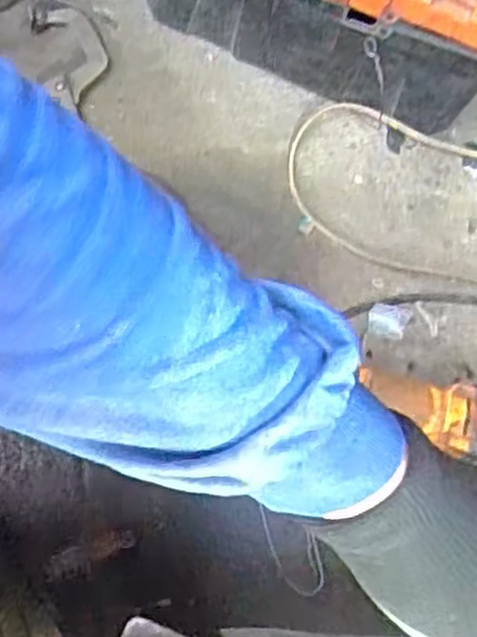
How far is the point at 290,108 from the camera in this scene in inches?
33.06

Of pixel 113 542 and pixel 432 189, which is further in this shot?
pixel 432 189

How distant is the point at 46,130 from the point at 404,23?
56.7 centimetres

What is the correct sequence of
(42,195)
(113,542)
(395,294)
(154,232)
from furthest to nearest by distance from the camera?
1. (395,294)
2. (113,542)
3. (154,232)
4. (42,195)

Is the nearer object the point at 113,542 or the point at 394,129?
the point at 113,542

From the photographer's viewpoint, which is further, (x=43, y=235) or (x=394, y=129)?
(x=394, y=129)

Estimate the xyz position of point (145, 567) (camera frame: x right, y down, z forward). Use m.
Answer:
(-0.080, 0.212, 0.634)

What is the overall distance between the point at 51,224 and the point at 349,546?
0.17 meters

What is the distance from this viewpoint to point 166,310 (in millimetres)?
244

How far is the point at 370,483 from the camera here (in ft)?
0.94

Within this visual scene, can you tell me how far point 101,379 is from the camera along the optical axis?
0.24m

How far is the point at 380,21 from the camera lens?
70.9 cm

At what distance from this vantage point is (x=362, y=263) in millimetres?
790

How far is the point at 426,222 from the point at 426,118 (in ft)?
0.37

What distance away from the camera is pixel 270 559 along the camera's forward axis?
64.3 cm

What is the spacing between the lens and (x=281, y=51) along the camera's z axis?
804 mm

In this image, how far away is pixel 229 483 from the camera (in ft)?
0.91

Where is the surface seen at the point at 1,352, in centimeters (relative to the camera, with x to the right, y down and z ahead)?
(-7.5, 1.1, 23.1)

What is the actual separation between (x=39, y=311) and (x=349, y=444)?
0.404 feet

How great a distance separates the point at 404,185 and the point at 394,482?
602 millimetres

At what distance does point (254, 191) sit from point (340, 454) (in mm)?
561

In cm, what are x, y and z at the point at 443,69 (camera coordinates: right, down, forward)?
(19.0, -23.6, 75.8)

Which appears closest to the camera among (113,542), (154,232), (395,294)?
(154,232)
